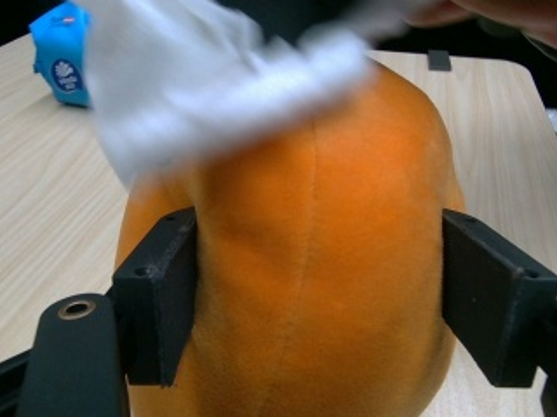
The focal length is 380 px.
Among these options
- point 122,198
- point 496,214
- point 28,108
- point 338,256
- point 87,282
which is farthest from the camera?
point 28,108

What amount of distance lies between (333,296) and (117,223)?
0.645 ft

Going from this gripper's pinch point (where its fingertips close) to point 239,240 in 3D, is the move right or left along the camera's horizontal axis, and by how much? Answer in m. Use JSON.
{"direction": "left", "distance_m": 0.018}

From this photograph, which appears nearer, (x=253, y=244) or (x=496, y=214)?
(x=253, y=244)

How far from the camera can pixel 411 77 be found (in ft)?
1.17

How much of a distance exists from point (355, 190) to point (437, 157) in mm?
25

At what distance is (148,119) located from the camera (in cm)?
6.8

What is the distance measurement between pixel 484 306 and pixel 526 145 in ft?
0.83

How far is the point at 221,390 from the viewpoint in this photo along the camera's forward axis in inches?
2.89

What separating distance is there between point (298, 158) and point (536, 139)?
0.28m

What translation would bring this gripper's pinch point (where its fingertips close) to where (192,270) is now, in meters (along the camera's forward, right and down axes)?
(-0.031, -0.029, 0.006)

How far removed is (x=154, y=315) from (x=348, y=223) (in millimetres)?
39

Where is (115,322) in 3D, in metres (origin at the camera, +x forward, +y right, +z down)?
(0.062, -0.027, 0.019)

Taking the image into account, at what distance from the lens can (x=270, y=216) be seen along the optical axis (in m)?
0.07

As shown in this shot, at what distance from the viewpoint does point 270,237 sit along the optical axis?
0.07 meters

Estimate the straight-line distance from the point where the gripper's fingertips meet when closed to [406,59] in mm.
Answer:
341

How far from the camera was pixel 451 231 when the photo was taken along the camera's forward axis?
8.6 cm

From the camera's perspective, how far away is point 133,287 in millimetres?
65

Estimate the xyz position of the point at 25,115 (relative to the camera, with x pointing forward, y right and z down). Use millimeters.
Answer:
(337, -226, -83)

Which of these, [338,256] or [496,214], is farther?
[496,214]

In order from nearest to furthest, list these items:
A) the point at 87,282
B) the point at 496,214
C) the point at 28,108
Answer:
the point at 87,282 < the point at 496,214 < the point at 28,108

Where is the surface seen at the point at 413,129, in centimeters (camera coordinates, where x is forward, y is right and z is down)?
(8.1, 2.9, -1.7)

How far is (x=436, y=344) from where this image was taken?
0.09 meters

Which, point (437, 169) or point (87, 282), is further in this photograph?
point (87, 282)

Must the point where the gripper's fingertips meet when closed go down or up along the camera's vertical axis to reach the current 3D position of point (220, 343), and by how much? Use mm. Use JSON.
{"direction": "down", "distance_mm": 19}

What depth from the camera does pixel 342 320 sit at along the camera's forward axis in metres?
0.07

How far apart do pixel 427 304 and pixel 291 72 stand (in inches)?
2.19
